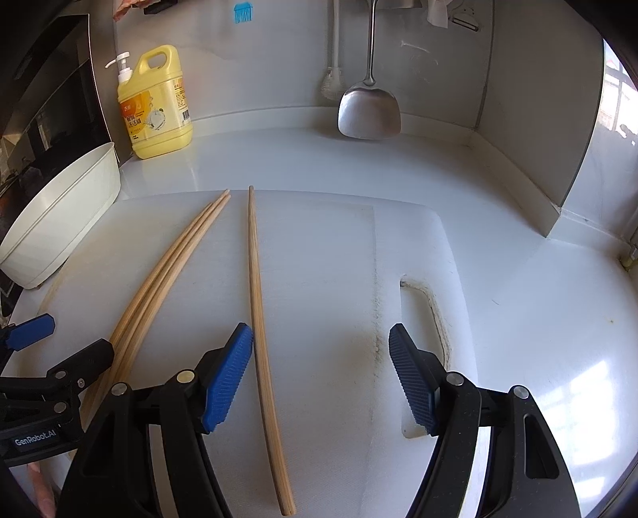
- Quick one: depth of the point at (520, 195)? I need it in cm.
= 24.5
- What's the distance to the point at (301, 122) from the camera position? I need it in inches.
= 14.9
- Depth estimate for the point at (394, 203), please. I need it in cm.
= 20.4
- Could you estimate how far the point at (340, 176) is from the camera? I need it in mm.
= 251
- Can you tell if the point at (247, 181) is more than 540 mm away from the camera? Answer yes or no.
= No.
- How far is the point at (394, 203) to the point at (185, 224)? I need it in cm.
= 18.5
